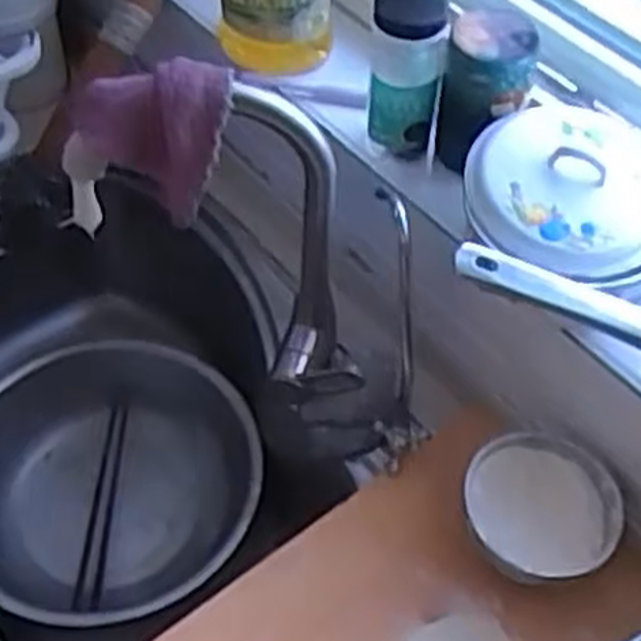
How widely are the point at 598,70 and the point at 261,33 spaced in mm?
303

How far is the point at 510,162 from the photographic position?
2.573 ft

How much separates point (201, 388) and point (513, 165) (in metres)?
0.488

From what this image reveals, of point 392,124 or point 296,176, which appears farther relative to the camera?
point 296,176

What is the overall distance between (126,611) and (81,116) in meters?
0.481

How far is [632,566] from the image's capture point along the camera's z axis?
799 millimetres

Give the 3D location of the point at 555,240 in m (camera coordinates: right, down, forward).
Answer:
(0.168, -0.058, 0.748)

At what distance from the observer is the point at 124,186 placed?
1.166 metres

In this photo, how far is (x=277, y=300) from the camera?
1055 millimetres

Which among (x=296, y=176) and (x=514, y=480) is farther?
(x=296, y=176)

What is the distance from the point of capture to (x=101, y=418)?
3.768 feet

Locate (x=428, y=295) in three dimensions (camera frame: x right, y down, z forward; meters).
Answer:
(0.094, -0.023, 0.912)

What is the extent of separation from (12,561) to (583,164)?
70.1 centimetres

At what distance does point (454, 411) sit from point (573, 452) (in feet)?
0.453

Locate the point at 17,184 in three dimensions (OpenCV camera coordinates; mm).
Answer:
(-320, -144, 1086)

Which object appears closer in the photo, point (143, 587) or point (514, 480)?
point (514, 480)

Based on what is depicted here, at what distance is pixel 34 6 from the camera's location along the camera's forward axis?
105.3 cm

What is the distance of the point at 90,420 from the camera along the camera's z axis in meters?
1.148

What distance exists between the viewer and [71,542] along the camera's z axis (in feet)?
3.614

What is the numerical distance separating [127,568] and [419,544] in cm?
37.8

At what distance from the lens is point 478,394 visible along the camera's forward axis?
94.9cm
